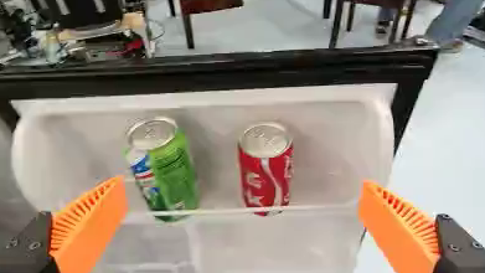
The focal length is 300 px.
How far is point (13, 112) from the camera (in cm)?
33.2
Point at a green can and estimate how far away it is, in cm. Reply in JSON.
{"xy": [158, 156], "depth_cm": 28.5}
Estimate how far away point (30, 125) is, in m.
0.304
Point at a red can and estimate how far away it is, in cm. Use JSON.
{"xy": [266, 142], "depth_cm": 29.8}
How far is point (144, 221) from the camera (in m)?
0.363
